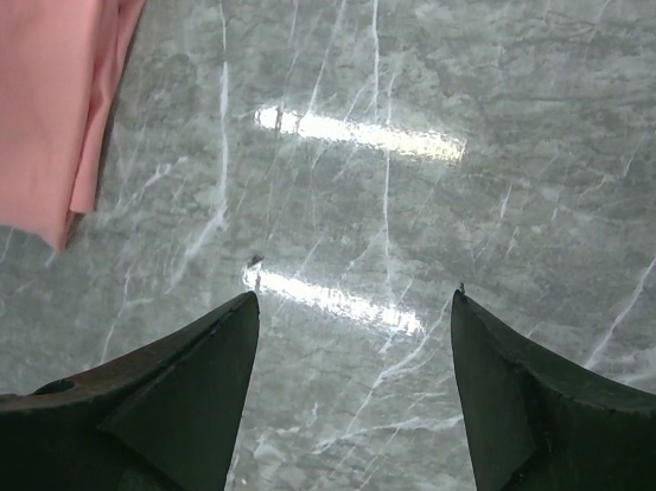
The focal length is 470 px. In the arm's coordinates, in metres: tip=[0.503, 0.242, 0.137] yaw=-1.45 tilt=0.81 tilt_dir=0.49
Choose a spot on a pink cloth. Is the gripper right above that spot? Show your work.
Pink cloth: at (57, 24)
Going straight down, the gripper lands at: (436, 254)
Error right in the image ≈ -0.235 m
Error up in the image ≈ 0.138 m
Image right, in the arm's axes = (cos(yaw), sin(yaw)) = (cos(-1.45), sin(-1.45)) = (0.121, -0.993)
Image up, in the arm's axes = (-sin(yaw), cos(yaw)) = (0.993, 0.121)
Move = error right × image right + error up × image up = -0.235 × (0.121, -0.993) + 0.138 × (0.993, 0.121) = (0.109, 0.250) m
Target = tip + move = (0.503, 0.242) + (0.109, 0.250) = (0.612, 0.492) m
Distance to move = √(0.109² + 0.250²) = 0.273 m
Lined up (within 0.02 m)? 0.273 ≥ 0.02, so no
